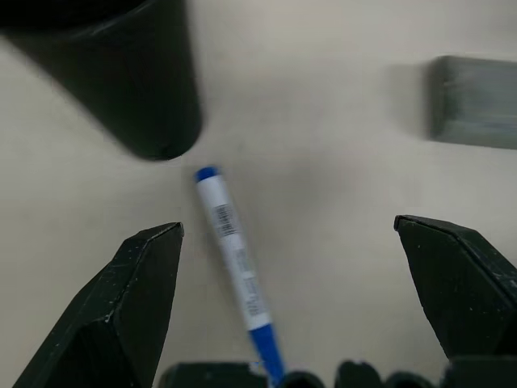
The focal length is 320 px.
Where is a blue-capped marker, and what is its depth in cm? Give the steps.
Pixel: (212, 190)
Endpoints: (232, 279), (253, 271)
Size in the image = √((253 - 232)² + (279 - 271)²) = 22 px
Actual size ≈ 1.3 cm
Distance from the camera = focal length × actual size / size in the image = 320 × 1.3 / 22 = 18.9 cm
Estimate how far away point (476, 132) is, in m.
0.200
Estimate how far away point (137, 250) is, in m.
0.074
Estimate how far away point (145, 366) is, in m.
0.068
